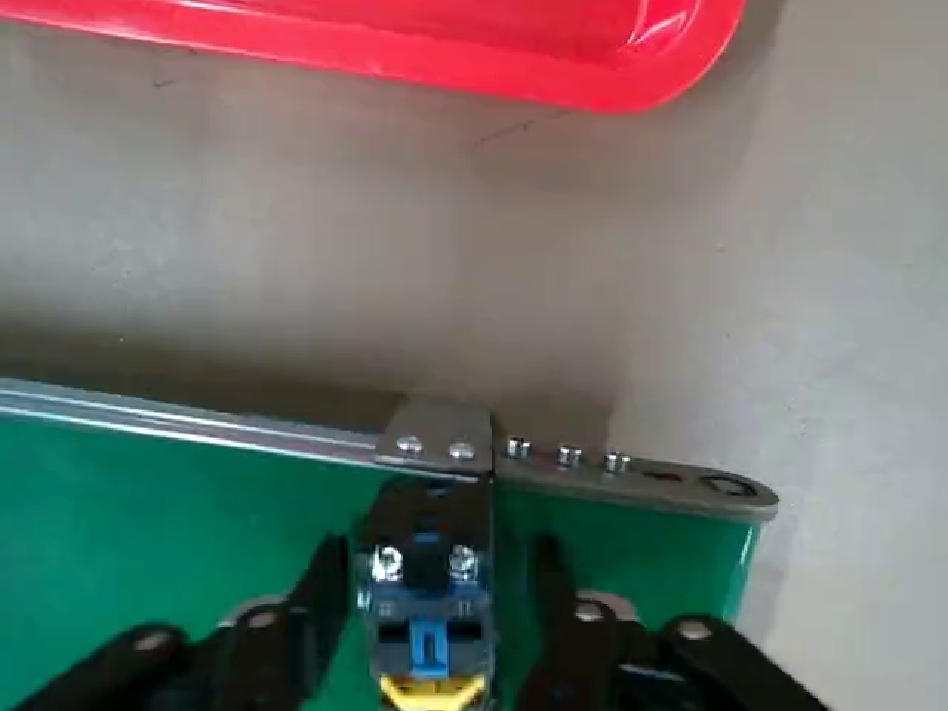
How far is the red tray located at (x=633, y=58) from the end of the gripper fingers in centimetres?
Answer: I estimate 16.3 cm.
